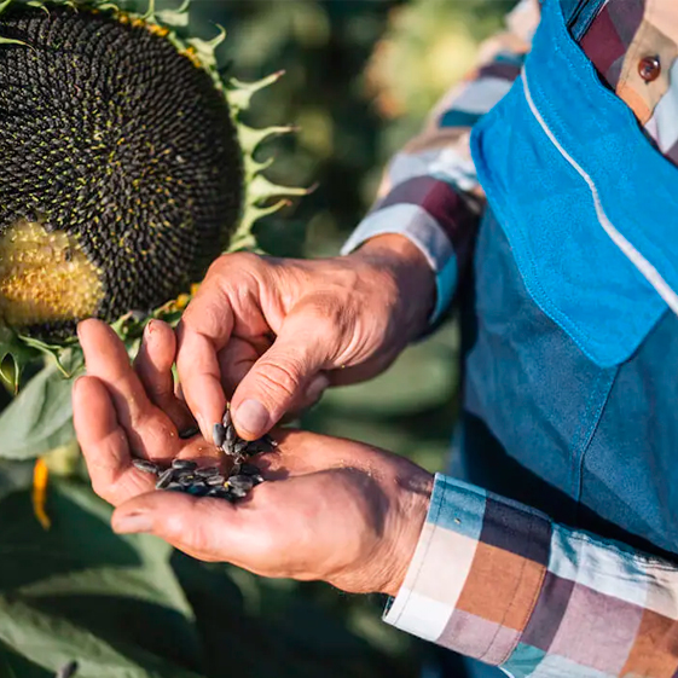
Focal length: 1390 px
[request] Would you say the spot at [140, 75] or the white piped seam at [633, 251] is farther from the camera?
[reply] The spot at [140, 75].
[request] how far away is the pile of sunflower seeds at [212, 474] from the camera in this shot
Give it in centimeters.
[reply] Roughly 64.0 cm.
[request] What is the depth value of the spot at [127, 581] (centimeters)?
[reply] Roughly 79.0 cm.
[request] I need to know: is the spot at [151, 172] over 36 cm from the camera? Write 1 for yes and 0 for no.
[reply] 1
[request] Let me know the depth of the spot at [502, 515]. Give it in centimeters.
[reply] Roughly 61.7 cm.
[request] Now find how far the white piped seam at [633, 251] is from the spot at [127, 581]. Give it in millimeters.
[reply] Roughly 355 mm.
